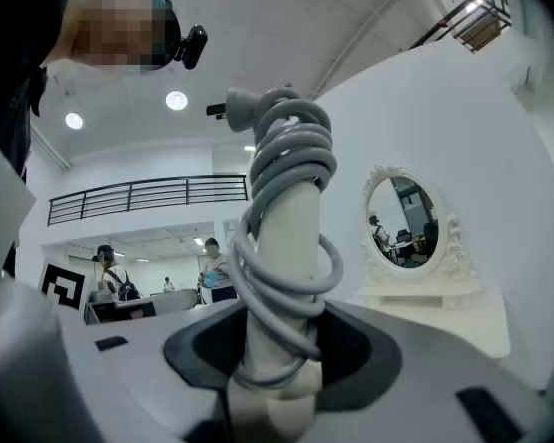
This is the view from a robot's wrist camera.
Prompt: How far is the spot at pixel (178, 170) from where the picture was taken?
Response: 3.83 m

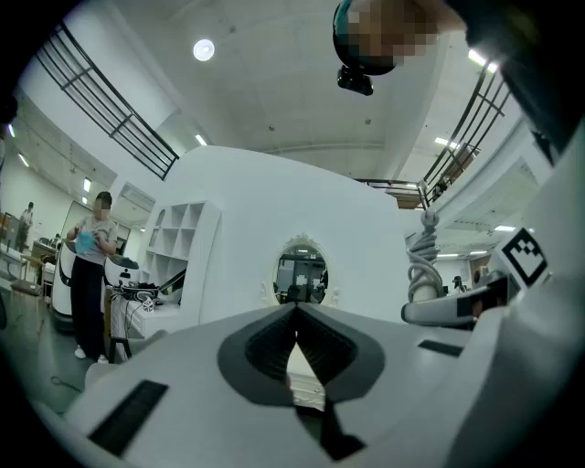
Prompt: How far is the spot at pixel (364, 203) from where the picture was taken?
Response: 1.19 m

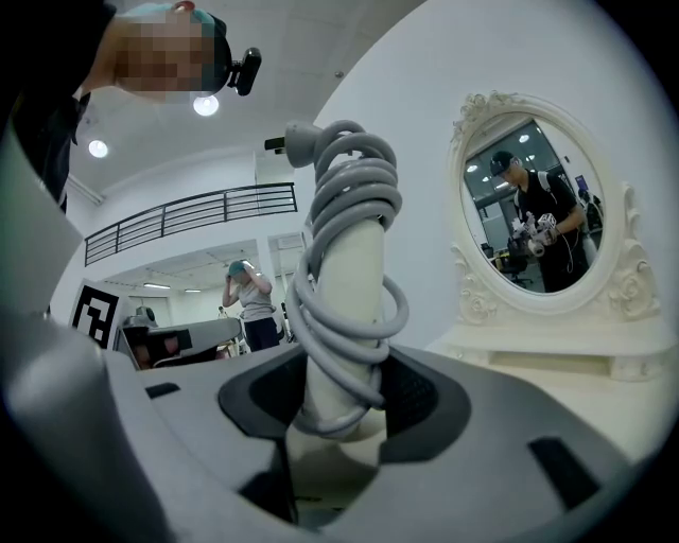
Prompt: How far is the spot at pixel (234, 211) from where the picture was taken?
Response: 2.98 m

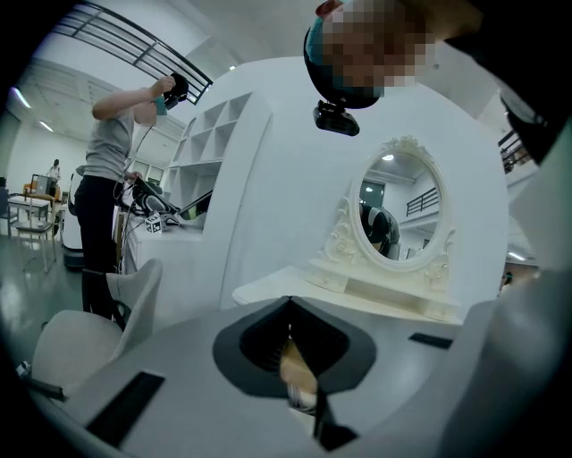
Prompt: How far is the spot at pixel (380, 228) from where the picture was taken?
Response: 0.60 m

